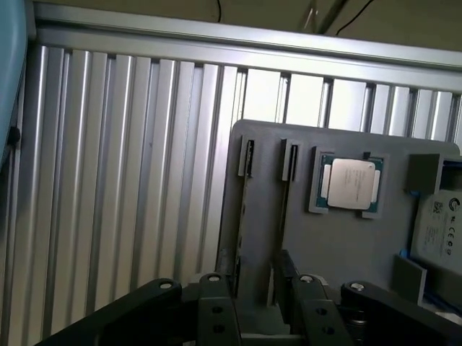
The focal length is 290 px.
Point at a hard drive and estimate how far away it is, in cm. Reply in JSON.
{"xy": [440, 227], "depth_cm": 22.1}
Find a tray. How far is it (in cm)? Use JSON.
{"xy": [339, 246], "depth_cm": 25.8}
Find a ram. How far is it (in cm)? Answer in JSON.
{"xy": [245, 209], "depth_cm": 25.4}
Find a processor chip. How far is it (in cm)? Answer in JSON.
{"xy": [351, 184], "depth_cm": 24.3}
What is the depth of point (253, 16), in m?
1.08
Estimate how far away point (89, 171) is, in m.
0.26
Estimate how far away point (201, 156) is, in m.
0.26
